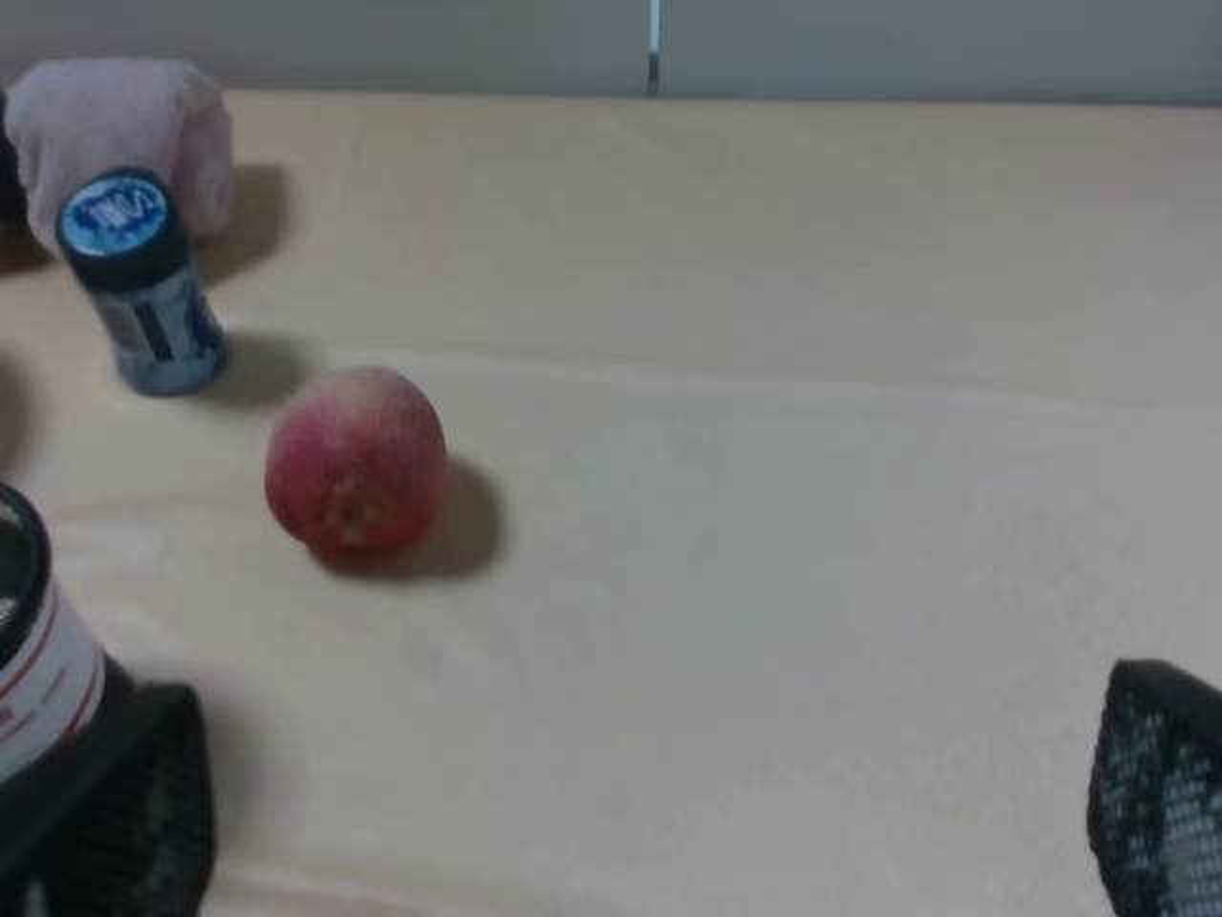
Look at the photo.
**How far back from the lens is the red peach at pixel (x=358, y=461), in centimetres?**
41.4 centimetres

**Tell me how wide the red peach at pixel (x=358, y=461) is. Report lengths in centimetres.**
6.8 centimetres

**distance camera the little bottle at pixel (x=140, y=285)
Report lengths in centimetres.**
46.5 centimetres

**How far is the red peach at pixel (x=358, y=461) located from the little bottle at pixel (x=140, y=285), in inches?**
5.2 inches

